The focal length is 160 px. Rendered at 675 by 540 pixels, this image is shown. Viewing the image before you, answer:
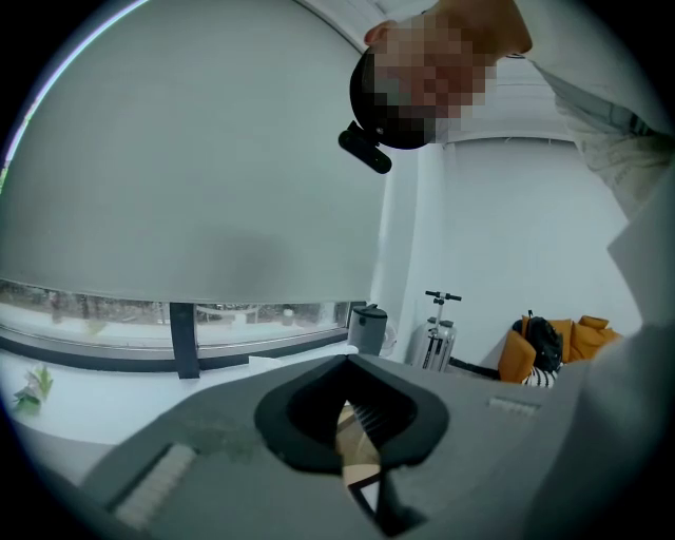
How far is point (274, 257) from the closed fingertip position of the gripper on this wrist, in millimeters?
467

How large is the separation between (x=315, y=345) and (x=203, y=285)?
0.627m

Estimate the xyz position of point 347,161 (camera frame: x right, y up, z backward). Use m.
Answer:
(0.037, 0.537, -0.679)

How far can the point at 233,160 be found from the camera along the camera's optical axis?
0.360m

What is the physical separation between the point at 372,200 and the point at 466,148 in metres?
1.816

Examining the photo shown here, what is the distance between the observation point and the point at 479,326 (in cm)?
124.0

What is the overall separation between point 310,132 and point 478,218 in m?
1.759

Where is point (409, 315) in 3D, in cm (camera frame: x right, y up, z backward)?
(45.3, -28.4, -96.4)

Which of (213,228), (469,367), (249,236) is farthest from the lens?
(469,367)

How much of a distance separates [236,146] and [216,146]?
0.200 ft

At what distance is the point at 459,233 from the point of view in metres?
1.435

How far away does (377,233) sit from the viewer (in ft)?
3.014

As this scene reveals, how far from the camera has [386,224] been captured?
943 millimetres

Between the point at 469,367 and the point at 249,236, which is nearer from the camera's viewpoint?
the point at 249,236

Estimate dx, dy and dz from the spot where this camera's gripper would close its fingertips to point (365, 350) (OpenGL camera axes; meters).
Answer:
(0.114, -0.323, -0.601)

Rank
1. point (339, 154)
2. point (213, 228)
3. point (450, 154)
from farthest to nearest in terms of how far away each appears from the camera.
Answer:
point (450, 154) → point (339, 154) → point (213, 228)

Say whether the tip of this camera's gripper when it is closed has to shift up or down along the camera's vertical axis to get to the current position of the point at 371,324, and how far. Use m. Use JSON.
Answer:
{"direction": "down", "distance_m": 0.190}

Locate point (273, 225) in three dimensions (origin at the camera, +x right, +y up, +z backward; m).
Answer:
(-0.217, 0.155, -0.487)

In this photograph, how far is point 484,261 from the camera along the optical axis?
126.5 centimetres

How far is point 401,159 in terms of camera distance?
0.899m

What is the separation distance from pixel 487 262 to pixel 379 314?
1.421 meters

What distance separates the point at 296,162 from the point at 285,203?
0.548 ft

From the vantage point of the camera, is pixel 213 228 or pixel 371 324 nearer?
pixel 213 228

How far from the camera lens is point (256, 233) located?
0.452 metres

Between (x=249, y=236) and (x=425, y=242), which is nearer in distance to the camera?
(x=249, y=236)

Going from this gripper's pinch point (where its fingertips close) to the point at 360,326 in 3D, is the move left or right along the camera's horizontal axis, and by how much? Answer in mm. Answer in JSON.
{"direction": "right", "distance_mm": 87}

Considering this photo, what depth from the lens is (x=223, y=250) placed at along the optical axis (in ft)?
1.274
